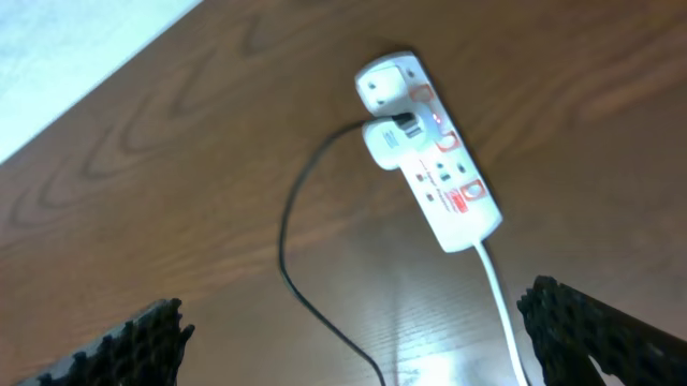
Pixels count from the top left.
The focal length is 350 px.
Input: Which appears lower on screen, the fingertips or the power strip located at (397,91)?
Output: the fingertips
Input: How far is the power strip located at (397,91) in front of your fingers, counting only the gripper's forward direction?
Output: 29.0 centimetres
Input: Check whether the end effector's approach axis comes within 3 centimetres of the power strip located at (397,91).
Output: no
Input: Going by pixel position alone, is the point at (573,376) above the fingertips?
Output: no
